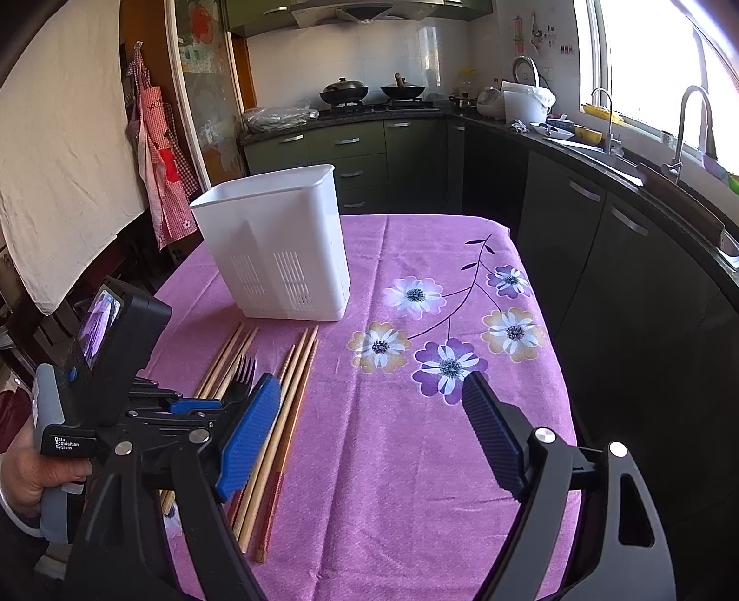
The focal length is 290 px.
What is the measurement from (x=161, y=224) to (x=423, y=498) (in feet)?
4.576

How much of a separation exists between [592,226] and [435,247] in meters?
0.573

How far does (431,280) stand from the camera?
0.351m

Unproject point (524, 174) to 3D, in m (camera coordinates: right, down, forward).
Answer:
(0.582, -0.475, 0.885)

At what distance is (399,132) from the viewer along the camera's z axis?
5.024 ft

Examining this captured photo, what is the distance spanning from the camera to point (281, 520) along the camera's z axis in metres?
0.162

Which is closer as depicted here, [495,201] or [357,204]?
[495,201]

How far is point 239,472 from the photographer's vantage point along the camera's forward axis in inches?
2.58

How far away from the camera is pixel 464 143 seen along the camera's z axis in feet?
4.376

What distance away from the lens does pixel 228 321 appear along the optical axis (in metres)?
0.334

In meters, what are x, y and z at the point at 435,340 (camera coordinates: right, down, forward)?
(0.066, 0.040, 0.281)

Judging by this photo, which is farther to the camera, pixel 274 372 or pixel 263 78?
pixel 263 78

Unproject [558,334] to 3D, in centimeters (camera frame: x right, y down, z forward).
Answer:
(67.3, 11.6, 85.2)

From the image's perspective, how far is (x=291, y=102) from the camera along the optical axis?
1720 millimetres

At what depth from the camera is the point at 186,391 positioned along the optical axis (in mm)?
257

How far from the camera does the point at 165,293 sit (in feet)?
1.335

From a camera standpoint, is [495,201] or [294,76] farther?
[294,76]

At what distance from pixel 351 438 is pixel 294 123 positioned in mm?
1832

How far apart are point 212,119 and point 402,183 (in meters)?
1.243

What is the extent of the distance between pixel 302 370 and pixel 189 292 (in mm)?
271

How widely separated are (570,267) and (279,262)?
2.857 feet

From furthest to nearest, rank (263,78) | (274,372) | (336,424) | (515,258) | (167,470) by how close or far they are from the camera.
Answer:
1. (263,78)
2. (515,258)
3. (274,372)
4. (336,424)
5. (167,470)

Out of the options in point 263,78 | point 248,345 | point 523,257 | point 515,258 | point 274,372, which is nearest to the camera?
point 274,372
